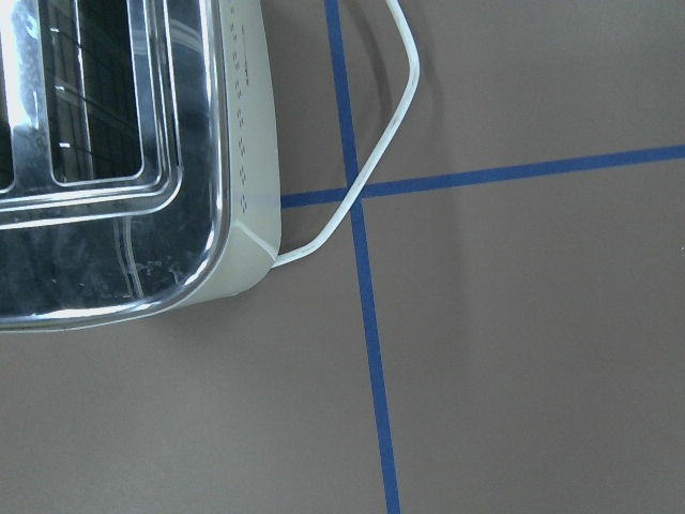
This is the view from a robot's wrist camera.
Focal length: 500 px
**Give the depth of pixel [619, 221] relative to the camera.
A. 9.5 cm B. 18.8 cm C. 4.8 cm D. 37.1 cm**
D

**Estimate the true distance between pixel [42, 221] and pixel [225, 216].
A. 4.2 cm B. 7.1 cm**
B

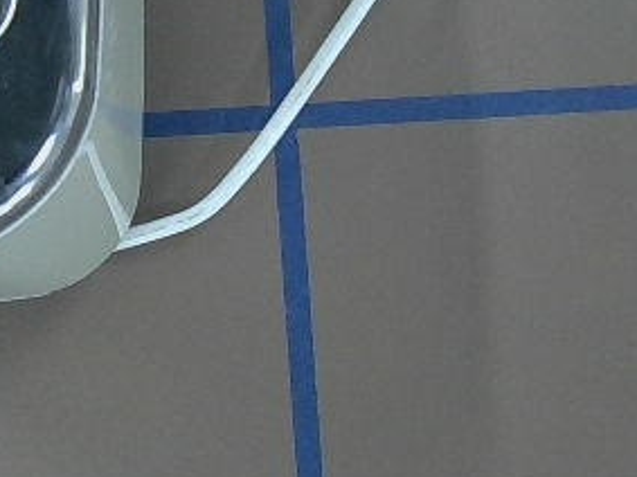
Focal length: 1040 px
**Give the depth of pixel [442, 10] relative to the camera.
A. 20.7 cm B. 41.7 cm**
B

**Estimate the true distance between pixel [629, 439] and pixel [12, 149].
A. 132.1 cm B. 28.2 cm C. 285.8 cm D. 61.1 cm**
B

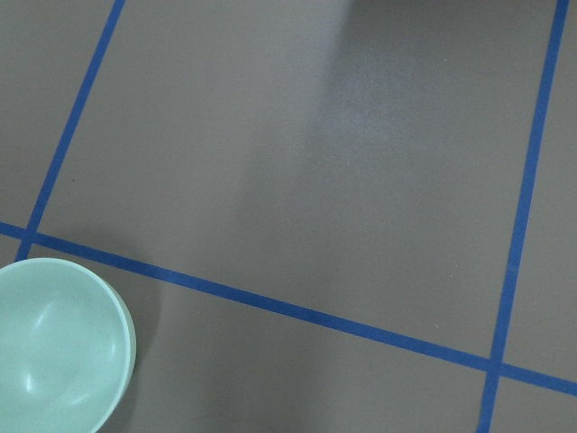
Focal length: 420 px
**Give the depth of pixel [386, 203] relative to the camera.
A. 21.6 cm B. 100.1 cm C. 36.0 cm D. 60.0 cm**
C

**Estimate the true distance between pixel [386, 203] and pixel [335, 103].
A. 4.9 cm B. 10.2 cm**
B

